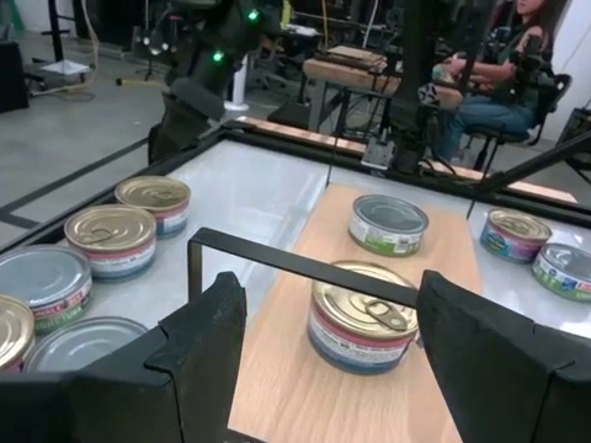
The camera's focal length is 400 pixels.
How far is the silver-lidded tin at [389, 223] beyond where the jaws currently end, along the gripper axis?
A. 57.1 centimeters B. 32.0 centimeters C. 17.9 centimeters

B

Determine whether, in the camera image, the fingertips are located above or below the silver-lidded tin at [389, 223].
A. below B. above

A

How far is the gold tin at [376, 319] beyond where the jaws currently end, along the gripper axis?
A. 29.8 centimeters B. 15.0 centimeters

B

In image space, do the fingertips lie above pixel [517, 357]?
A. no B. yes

B

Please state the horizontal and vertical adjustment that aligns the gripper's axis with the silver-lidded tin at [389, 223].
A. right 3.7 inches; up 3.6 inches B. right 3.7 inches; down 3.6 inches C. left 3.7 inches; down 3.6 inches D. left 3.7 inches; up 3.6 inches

B

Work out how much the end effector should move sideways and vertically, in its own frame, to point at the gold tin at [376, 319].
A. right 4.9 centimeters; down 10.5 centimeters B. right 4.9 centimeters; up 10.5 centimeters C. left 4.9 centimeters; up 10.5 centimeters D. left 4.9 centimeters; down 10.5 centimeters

A

